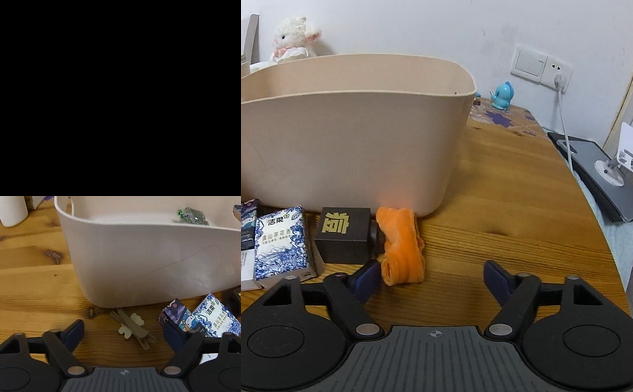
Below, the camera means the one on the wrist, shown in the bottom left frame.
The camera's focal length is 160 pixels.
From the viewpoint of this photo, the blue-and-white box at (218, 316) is 15.7 cm away.
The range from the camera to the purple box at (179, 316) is 15.5 cm.
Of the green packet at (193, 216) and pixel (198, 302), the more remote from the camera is the green packet at (193, 216).
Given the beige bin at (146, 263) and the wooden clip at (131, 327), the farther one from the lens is the wooden clip.
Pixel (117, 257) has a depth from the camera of 10.2 cm.
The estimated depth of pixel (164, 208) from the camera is 27.2 cm.
